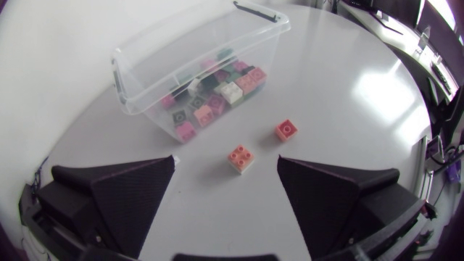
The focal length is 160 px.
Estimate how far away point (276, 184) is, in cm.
26.0
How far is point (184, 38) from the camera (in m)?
0.32
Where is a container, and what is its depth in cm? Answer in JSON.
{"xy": [192, 65], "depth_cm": 17.7}
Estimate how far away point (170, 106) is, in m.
0.22
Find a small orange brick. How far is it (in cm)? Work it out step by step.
Pixel: (241, 158)
Edges: (233, 166), (249, 150)
Span in the image = √((249 - 233)² + (166 - 150)²) = 23 px
True span ≈ 3.4 cm
Depth = focal length · true span / span in the image = 160 · 3.4 / 23 = 23.7 cm
